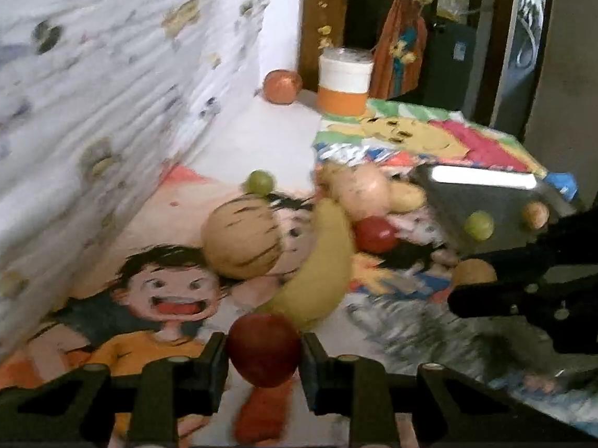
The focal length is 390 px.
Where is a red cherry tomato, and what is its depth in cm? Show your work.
Pixel: (376, 234)
Edge pixels: (372, 215), (379, 253)
Span in the image = sqrt((379 - 372)**2 + (253 - 215)**2) = 39 px
Physical span ~ 2.9 cm
Distance from the camera = focal length * physical span / span in the image = 390 * 2.9 / 39 = 29.0 cm
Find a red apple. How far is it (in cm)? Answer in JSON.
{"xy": [263, 347], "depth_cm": 14.3}
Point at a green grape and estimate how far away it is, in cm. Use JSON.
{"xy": [480, 223], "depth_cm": 30.8}
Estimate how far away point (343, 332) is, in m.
0.22
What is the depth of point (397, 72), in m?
1.10
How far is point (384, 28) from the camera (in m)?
0.89
